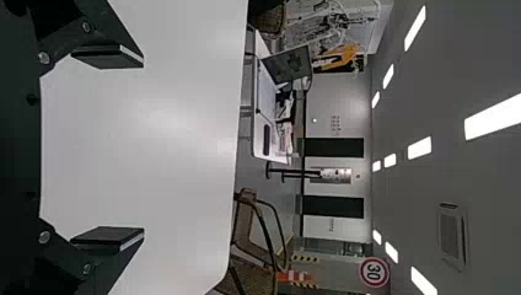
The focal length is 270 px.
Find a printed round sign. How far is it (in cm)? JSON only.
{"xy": [374, 272], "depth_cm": 426.9}
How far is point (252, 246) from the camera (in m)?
1.93
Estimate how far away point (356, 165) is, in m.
9.55
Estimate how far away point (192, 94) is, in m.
0.46
